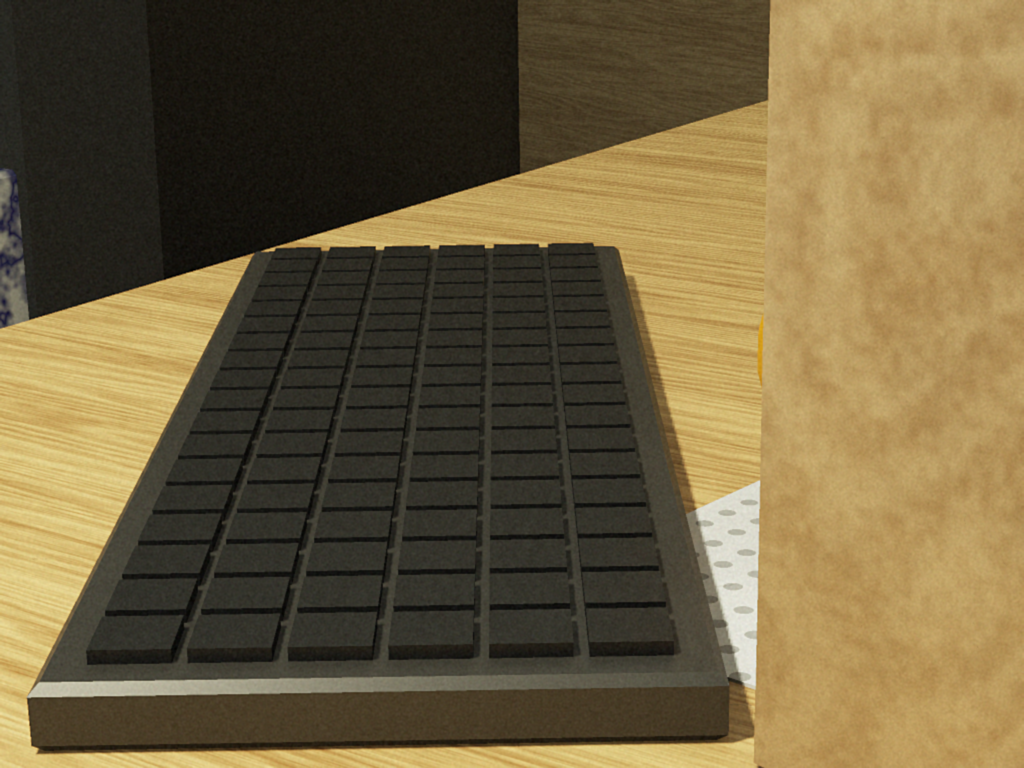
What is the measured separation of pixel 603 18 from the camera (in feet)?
13.959

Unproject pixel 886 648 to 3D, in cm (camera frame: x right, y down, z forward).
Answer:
(6.3, 4.5, 34.0)

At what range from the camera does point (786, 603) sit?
0.354m

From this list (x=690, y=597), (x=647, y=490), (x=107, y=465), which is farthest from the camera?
(x=107, y=465)

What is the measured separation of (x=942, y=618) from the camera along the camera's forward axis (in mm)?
331

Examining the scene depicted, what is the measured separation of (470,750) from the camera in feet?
1.236

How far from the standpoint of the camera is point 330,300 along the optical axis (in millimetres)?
636

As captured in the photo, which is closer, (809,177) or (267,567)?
(809,177)

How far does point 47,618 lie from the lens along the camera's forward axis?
0.439 metres

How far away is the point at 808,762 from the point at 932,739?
0.094 feet

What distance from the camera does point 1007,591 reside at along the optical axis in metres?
0.320

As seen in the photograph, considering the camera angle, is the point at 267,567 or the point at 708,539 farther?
the point at 708,539

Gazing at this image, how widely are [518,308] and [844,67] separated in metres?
0.305

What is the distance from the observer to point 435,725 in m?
0.376

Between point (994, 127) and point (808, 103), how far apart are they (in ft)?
0.114

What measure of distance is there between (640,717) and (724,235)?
0.437 metres

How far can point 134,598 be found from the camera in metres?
0.405

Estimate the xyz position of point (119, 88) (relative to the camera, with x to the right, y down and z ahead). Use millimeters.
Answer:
(-307, -231, 1578)

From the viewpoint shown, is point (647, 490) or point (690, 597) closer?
point (690, 597)

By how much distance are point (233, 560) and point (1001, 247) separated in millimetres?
186

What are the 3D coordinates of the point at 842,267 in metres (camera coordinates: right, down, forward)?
(0.054, -0.019, 0.330)

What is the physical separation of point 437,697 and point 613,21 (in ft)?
12.963

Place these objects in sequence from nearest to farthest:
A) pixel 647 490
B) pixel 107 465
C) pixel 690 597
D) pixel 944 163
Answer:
1. pixel 944 163
2. pixel 690 597
3. pixel 647 490
4. pixel 107 465
